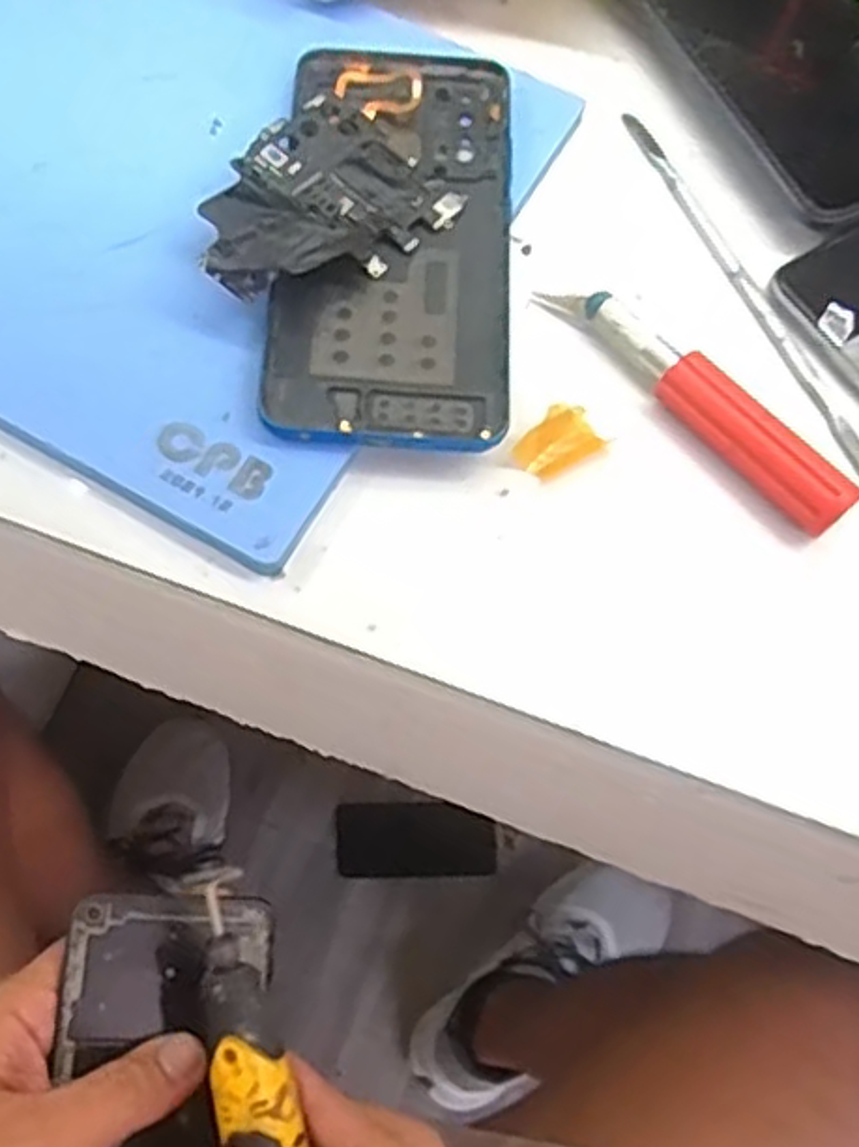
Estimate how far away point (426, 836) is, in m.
1.016
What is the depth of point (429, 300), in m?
0.346
